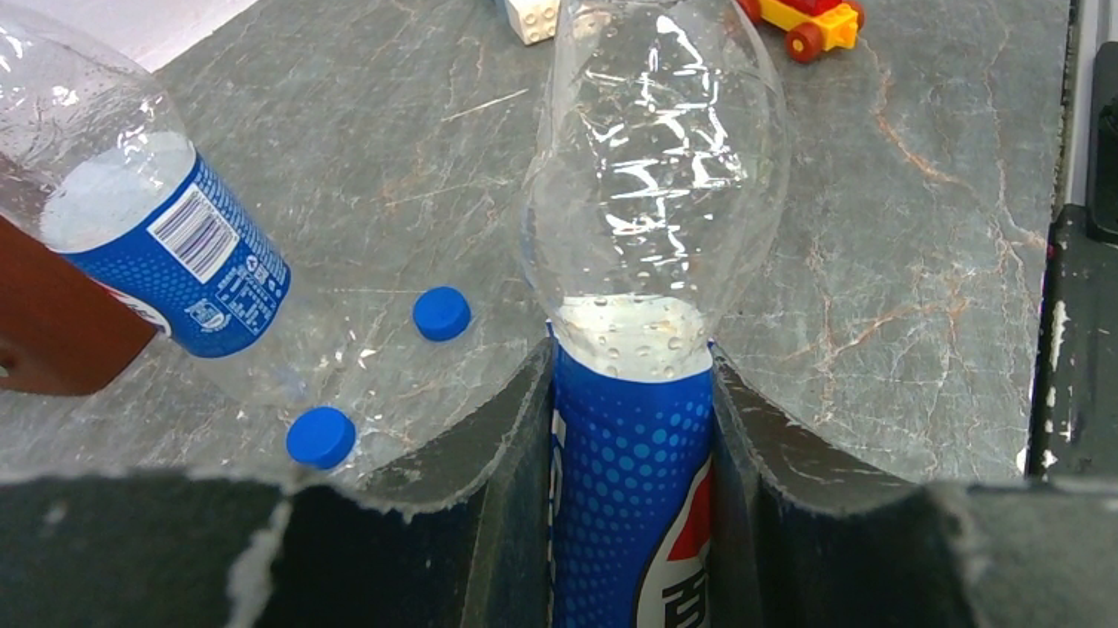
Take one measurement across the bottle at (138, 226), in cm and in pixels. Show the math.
Real span ~ 5.8 cm
Opposite edges: (96, 280), (197, 153)
Apparent span = sqrt((197 - 96)**2 + (280 - 153)**2) = 162 px
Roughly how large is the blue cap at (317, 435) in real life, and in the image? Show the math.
Real span ~ 3.1 cm
Opposite edges: (299, 417), (342, 460)
Apparent span = sqrt((342 - 299)**2 + (460 - 417)**2) = 61 px
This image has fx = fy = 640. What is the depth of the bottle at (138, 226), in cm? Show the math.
Depth = focal length * real span / apparent span = 640 * 5.8 / 162 = 22.9 cm
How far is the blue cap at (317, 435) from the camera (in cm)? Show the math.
Depth = focal length * real span / apparent span = 640 * 3.1 / 61 = 32.5 cm
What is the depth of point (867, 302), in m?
0.352
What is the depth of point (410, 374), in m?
0.345
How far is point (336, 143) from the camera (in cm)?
47.2
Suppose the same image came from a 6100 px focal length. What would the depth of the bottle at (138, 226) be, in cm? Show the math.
Depth = focal length * real span / apparent span = 6100 * 5.8 / 162 = 218.4 cm
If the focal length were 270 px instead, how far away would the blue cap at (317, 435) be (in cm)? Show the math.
Depth = focal length * real span / apparent span = 270 * 3.1 / 61 = 13.7 cm
